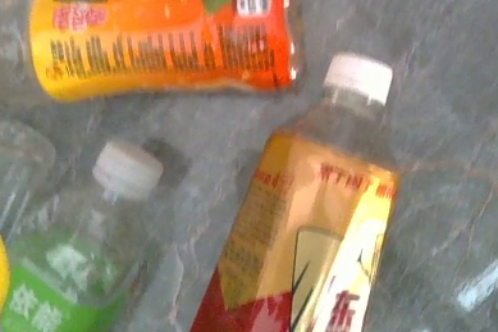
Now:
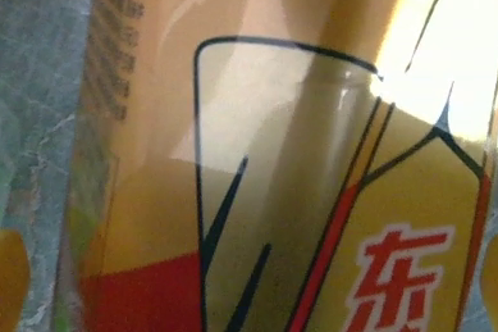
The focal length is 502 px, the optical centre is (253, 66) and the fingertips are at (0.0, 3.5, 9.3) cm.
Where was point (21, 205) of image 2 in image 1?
[131, 291]
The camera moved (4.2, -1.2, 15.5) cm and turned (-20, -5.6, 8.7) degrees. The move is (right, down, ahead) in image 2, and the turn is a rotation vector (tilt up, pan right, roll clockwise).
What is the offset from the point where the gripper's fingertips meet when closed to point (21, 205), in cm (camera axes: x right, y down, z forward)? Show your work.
Match in image 1: (131, 291)
Lens distortion: small
Corrected for the turn = (131, 291) rotated by (20, 5.6, -8.7) degrees = (210, 111)
Shift in x = 210 − 21 = 189 px
Pixels from centre = 210 − 253 = -43 px
Depth = (focal length × move right − pixels from centre × move ahead) / shift = (502 × 4.2 − (-43) × 15.5) / 189 = (2108.4 − (-666.5)) / 189 = 2774.9 / 189 = 14.7 cm
Right of the camera = (x − centre x) × depth / focal length = (21 − 253) × 14.7 / 502 = -6.8 cm
Down from the camera = (y − centre y) × depth / focal length = (205 − 66) × 14.7 / 502 = 4.1 cm
Offset = (right, down, depth) − fingertips = (-6.8, 4.1, 14.7) − (0.0, 3.5, 9.3) = (-6.8, 0.6, 5.4) cm
Between the fingers? no
